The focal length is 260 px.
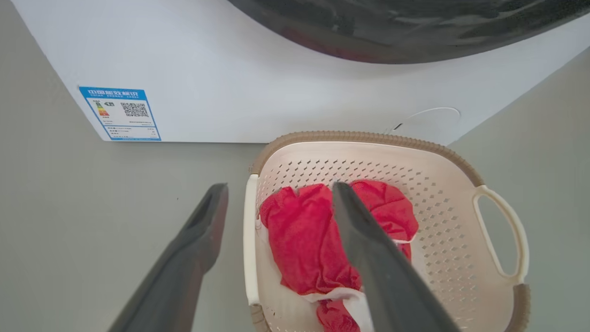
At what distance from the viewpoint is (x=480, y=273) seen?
1.057ft

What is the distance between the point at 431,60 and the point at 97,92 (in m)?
0.376

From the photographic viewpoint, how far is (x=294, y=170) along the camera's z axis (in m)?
0.356

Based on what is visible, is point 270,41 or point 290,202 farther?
point 290,202

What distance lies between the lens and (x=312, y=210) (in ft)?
1.252

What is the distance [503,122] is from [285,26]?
0.637 meters

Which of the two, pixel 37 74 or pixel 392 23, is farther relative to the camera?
pixel 37 74

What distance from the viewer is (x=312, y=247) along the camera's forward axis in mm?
364

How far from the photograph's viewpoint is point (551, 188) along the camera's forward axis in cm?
57.0

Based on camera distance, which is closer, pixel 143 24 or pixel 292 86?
pixel 143 24

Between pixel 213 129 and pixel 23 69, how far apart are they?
0.396 meters

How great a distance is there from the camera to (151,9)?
21.1 centimetres

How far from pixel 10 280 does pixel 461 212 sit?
0.581 m

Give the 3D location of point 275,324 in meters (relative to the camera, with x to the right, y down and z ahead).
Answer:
(-0.024, 0.190, 0.322)

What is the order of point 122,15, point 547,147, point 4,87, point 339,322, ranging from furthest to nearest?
point 547,147, point 4,87, point 339,322, point 122,15

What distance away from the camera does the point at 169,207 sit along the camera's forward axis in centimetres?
38.3

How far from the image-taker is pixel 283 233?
36.9cm

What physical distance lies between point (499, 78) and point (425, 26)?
0.664 feet

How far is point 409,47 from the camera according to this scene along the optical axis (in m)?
0.250

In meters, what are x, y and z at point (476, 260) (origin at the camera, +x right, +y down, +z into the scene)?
(0.221, 0.115, 0.331)

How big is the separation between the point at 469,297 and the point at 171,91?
0.439 metres

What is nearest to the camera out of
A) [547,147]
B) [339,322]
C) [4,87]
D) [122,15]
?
[122,15]

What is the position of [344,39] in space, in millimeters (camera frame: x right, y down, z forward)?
(45, -116, 236)
